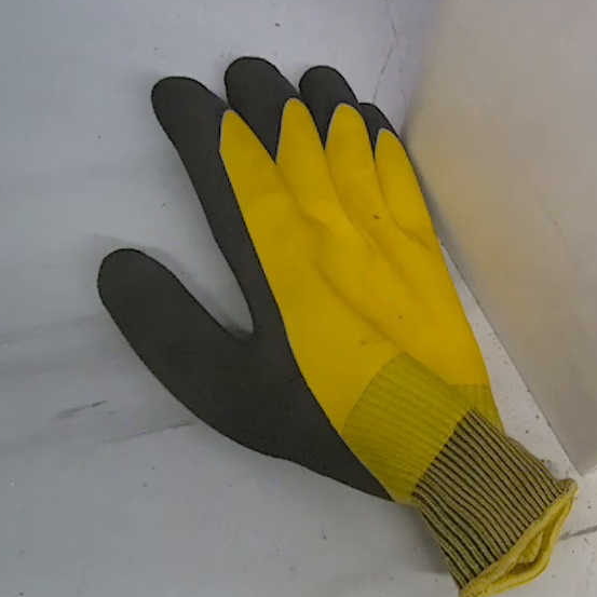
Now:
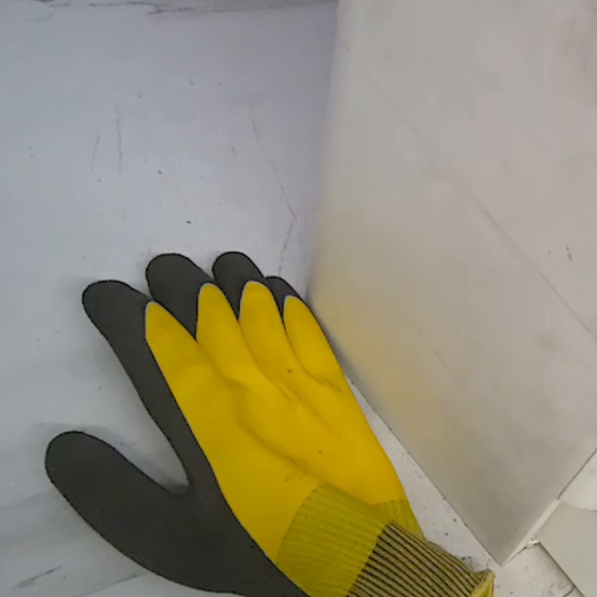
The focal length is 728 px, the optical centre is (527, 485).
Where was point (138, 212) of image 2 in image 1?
[220, 4]
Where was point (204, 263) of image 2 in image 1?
[291, 75]
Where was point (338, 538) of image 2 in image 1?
[412, 417]
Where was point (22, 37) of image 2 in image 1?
out of view
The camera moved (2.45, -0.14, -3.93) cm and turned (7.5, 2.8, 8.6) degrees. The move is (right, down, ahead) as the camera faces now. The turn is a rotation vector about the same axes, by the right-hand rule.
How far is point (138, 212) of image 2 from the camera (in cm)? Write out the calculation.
Match in image 1: (220, 4)
Lens distortion: small, but non-square pixels can throw off triangulation
Depth ≈ 38.8 cm
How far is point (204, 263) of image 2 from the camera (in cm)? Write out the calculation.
Match in image 1: (291, 75)
Lens distortion: small, but non-square pixels can throw off triangulation
Depth ≈ 38.7 cm
